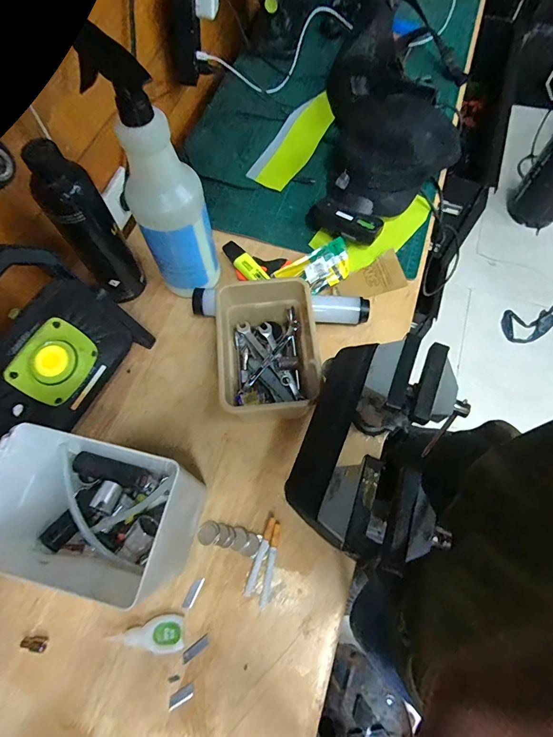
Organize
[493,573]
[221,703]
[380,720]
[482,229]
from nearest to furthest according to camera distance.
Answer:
[493,573] → [221,703] → [380,720] → [482,229]

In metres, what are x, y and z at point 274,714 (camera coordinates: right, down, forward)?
(-0.002, 0.344, 0.378)

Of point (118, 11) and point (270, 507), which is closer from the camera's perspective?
point (270, 507)

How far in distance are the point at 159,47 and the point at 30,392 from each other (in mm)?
581

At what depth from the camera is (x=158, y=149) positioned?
0.383 meters

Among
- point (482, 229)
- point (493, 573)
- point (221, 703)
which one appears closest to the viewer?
point (493, 573)

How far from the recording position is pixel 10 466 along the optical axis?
1.088ft

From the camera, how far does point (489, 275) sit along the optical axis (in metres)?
1.609

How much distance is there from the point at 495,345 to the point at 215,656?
1477 millimetres

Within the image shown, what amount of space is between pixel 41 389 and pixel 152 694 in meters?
0.334

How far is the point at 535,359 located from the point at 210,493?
1472mm

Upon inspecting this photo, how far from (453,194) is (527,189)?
111.9 centimetres

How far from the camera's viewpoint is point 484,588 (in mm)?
287

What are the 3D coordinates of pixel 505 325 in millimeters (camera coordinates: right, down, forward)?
(907, -168, 1510)

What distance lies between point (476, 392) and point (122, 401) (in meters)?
1.348

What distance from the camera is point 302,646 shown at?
1.311ft

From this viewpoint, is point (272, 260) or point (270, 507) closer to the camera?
point (270, 507)

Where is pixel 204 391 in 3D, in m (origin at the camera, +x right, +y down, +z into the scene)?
(-0.095, 0.030, 0.504)

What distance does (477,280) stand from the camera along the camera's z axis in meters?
1.585

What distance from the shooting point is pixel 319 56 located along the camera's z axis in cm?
75.2

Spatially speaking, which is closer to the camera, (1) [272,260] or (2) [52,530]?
(2) [52,530]

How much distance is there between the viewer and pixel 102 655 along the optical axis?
0.402 metres

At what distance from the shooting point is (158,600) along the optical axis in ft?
1.365
